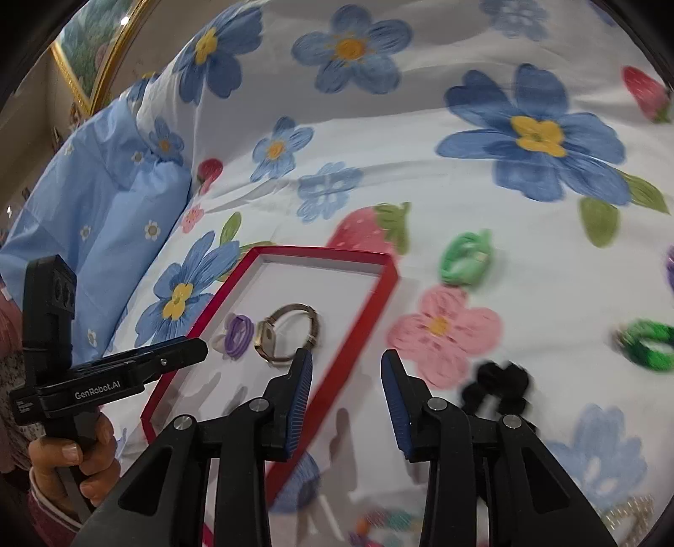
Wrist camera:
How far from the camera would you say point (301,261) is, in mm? 295
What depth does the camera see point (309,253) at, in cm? 27.8
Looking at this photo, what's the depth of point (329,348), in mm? 212
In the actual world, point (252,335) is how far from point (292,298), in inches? 2.3
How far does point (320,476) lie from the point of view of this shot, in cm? 14.4
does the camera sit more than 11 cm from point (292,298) yes
